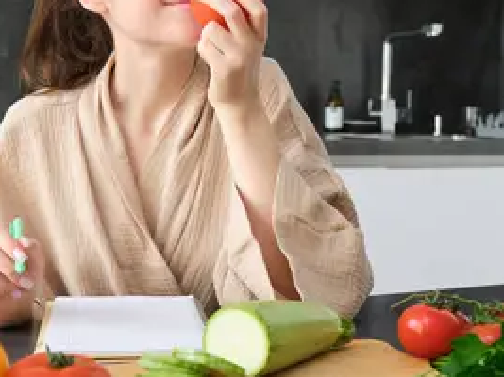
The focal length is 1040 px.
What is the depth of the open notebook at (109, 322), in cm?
113.1
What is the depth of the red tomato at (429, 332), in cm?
104.7
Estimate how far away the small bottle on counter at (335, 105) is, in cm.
354.7
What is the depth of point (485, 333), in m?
1.002
